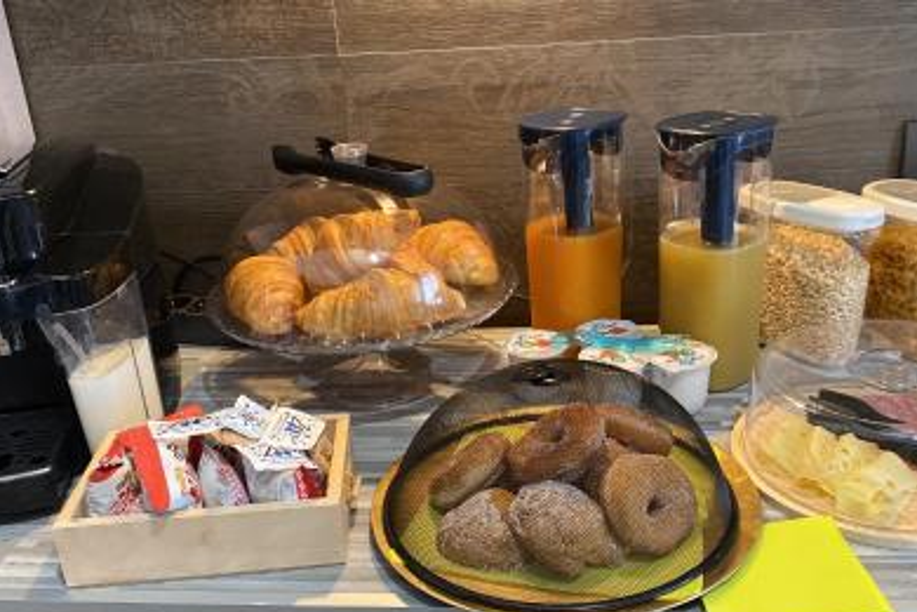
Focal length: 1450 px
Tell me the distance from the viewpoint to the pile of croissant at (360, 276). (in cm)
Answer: about 137.7 cm
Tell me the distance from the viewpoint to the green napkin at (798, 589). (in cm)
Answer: about 114.1 cm
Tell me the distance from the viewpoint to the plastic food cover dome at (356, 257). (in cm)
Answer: about 138.6 cm
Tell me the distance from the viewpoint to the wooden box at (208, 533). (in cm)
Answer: about 118.6 cm
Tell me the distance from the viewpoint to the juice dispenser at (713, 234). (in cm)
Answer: about 139.0 cm
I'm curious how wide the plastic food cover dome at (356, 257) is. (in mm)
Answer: about 261 mm
